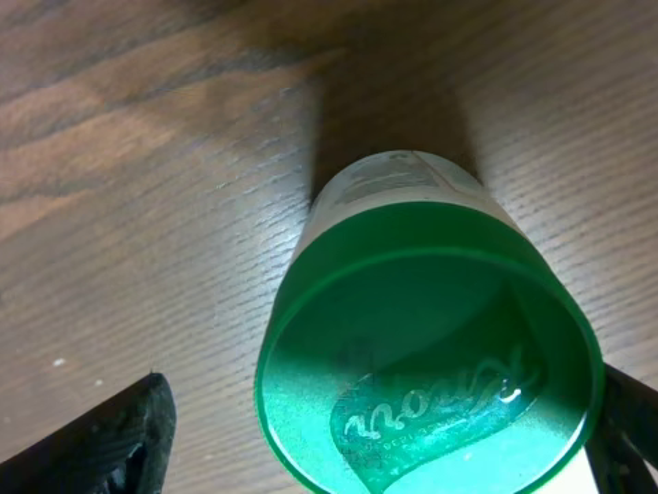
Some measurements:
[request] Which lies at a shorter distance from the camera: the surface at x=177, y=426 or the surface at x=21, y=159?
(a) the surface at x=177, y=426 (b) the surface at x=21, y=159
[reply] a
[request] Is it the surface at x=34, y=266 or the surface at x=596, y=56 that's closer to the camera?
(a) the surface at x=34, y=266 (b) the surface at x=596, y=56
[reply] b
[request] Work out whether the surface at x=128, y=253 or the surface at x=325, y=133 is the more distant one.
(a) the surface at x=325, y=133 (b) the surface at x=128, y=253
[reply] b
